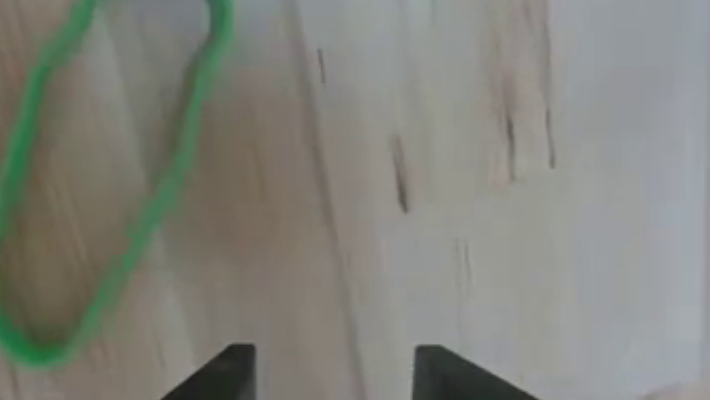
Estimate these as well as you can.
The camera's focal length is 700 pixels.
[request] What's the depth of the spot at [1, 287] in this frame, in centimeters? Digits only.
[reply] 11.7
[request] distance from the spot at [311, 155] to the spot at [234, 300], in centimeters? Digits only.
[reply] 3.3
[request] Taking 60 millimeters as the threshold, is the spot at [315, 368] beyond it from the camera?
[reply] yep
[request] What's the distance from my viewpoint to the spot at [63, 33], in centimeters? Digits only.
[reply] 11.3
